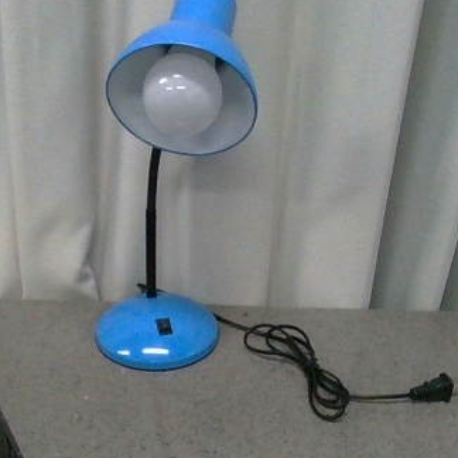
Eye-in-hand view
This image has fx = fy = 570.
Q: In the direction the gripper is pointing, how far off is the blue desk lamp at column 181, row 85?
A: 0.361 m.
